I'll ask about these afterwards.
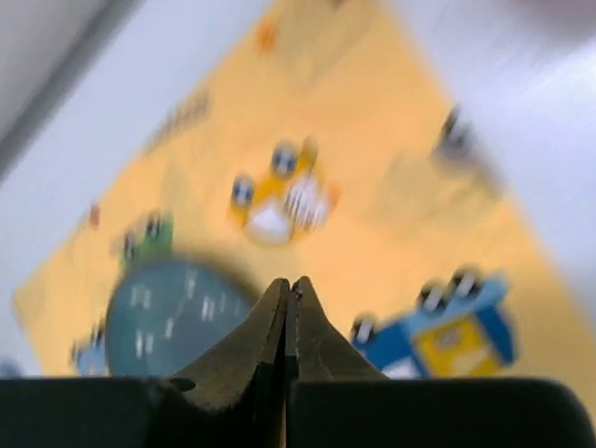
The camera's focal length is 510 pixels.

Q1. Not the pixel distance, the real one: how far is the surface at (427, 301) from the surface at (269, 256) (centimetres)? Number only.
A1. 12.2

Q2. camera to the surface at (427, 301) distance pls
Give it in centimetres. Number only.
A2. 31.1

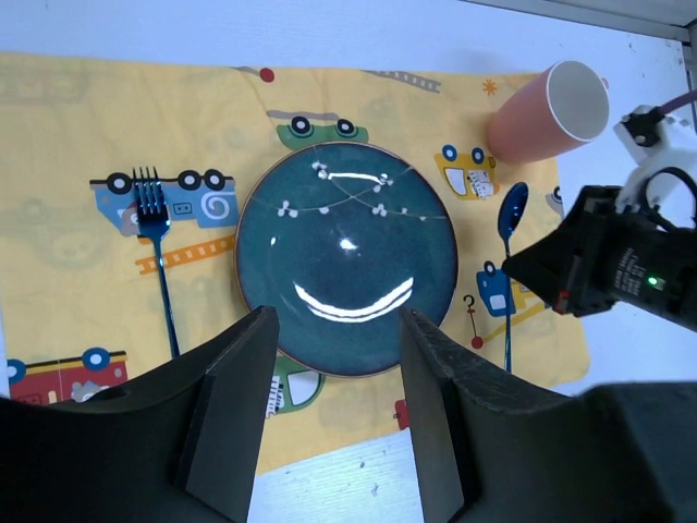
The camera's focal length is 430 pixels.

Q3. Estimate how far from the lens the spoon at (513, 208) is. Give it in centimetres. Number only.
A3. 39.4

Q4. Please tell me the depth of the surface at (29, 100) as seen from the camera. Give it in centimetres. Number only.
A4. 33.1

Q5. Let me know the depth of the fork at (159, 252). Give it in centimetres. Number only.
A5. 35.2

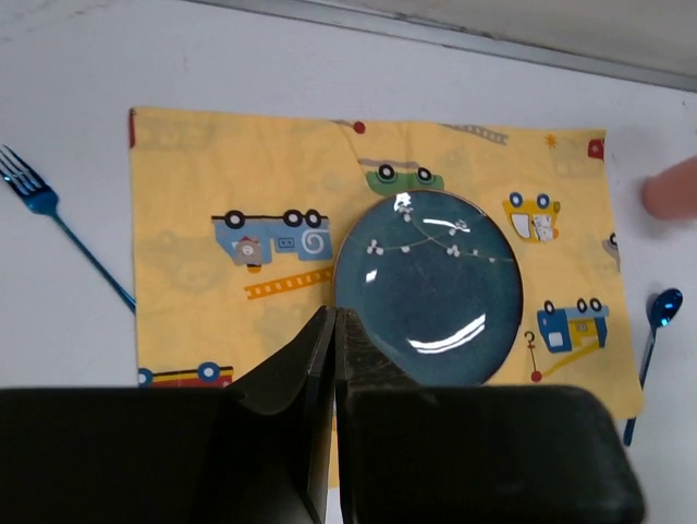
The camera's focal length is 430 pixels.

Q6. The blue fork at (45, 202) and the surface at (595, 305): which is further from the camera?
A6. surface at (595, 305)

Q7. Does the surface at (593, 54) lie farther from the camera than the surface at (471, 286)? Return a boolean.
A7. true

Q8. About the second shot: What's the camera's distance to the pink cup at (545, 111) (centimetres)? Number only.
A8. 39.2

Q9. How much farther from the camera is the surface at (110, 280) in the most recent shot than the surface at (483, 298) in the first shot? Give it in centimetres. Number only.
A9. 7.3

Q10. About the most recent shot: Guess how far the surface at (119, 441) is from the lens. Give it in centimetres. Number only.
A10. 3.1

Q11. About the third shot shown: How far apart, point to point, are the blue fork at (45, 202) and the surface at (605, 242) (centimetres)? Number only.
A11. 61.1

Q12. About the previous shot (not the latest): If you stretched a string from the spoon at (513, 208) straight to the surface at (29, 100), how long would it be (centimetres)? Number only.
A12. 41.4

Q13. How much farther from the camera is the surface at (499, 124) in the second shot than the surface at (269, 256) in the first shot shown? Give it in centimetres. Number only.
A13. 7.9

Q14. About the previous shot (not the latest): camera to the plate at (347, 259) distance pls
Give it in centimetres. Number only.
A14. 40.3

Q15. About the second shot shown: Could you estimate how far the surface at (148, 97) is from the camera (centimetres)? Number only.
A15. 36.2

